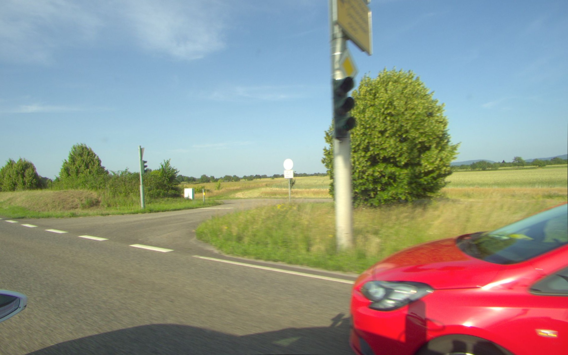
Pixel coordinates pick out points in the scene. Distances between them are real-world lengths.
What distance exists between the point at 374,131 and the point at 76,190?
23166mm

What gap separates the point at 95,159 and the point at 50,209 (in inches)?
651

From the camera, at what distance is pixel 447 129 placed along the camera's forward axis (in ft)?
48.1

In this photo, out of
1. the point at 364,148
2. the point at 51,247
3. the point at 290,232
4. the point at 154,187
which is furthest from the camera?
the point at 154,187

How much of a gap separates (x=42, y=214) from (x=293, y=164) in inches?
577

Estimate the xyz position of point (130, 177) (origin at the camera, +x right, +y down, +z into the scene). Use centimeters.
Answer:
(-1333, -41, 2516)

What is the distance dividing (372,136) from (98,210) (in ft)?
56.8

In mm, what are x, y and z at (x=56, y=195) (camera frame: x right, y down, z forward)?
(-17266, 960, 22009)

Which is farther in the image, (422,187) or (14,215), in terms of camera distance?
(14,215)

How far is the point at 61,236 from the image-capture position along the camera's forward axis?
31.6 feet

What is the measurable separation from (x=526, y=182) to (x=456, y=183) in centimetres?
788

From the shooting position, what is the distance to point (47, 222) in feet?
44.6

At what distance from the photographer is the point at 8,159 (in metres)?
52.4

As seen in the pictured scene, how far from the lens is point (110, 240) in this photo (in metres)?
8.64

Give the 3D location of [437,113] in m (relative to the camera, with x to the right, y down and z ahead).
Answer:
(7.39, -3.21, 13.96)

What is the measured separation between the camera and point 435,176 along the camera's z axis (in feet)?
42.7

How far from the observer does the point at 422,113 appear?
12.9m

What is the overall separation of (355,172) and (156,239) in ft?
29.0

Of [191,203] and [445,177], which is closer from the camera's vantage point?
[445,177]

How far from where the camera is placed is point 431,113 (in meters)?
14.5

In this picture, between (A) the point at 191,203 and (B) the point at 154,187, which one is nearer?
(A) the point at 191,203

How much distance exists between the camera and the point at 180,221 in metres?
12.7

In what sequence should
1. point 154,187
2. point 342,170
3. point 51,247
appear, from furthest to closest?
point 154,187 > point 51,247 > point 342,170
